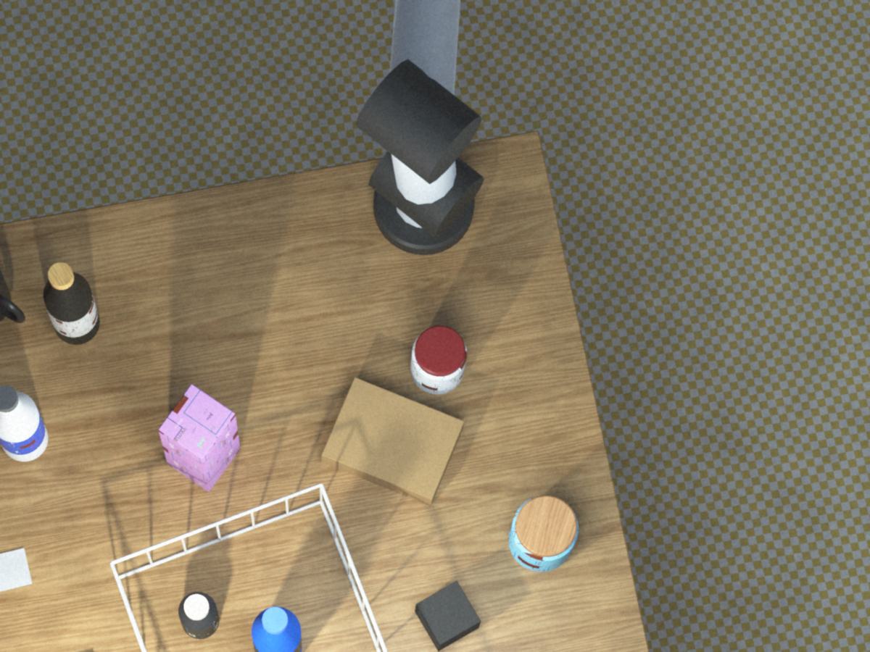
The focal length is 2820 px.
As the crow flies, the spot at pixel (x=456, y=337) to the bottle at (x=21, y=426) is 1.8 ft.
The estimated depth of the bottle at (x=21, y=426) from the camera is 11.3 ft.
Measured in 3D, the distance from the spot at pixel (x=441, y=181) to the jar at (x=543, y=533) is 1.5 ft.
The distance from the spot at pixel (x=462, y=95) to the box at (x=200, y=437) is 4.3 ft.
From the lens, the box at (x=200, y=437) is about 11.2 ft away.
The depth of the spot at pixel (x=405, y=209) is 11.7 ft.
The photo places the jar at (x=543, y=533) at a depth of 11.5 ft.
From the lens, the spot at pixel (x=31, y=403) is about 11.4 ft away.
